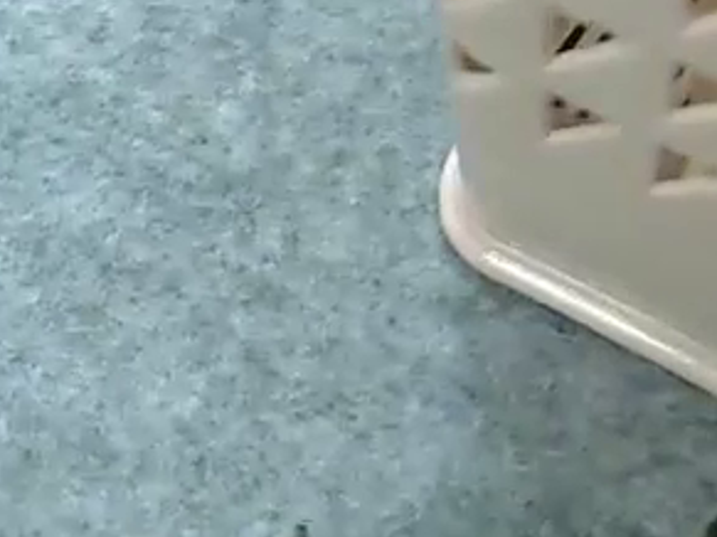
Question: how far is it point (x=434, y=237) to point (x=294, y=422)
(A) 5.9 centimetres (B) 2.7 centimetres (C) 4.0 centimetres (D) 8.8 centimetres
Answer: C

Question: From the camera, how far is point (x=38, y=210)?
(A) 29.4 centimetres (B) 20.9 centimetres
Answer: B

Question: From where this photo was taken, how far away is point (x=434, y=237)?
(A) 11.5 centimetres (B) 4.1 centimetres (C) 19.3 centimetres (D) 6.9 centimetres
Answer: C

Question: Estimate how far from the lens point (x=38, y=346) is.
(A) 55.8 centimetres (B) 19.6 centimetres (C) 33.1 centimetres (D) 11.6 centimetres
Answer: B

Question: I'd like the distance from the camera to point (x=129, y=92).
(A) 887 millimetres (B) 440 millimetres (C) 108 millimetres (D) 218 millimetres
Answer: D

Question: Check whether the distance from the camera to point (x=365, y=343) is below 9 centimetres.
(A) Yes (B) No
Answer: B

